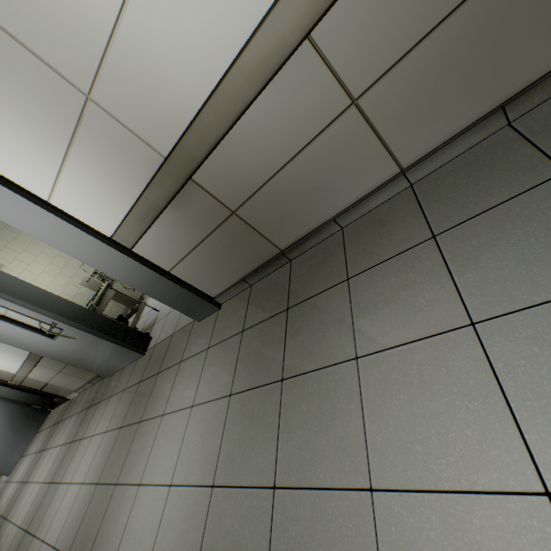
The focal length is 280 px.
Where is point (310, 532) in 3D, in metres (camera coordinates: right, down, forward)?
(0.13, 0.99, 1.06)

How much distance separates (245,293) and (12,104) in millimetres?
1929

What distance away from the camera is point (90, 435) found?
3695 mm

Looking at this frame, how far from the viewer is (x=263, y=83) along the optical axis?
1.33m

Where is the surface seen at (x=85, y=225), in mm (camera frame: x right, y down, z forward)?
(-1497, -397, 2172)

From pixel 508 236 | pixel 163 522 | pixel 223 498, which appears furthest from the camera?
pixel 163 522

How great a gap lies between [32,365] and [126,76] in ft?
17.2

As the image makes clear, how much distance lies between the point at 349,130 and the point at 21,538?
19.4ft

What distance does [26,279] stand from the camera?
216 inches

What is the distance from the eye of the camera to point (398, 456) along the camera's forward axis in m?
0.98

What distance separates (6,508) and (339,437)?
7438mm

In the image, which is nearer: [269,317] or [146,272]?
[269,317]

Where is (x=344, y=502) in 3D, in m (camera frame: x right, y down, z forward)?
(0.26, 0.85, 1.03)

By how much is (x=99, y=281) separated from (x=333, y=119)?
536cm

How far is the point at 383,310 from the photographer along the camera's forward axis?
4.42ft

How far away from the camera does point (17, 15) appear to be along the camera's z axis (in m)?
1.26

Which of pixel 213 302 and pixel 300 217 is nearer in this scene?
pixel 300 217

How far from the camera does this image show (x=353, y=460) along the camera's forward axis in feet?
3.56

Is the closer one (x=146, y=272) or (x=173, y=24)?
(x=173, y=24)

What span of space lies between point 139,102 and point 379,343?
1756mm

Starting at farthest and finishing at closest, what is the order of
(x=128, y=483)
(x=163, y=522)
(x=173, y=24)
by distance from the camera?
(x=128, y=483)
(x=163, y=522)
(x=173, y=24)

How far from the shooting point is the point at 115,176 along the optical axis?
6.04ft

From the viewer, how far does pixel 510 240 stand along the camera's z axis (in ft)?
3.57
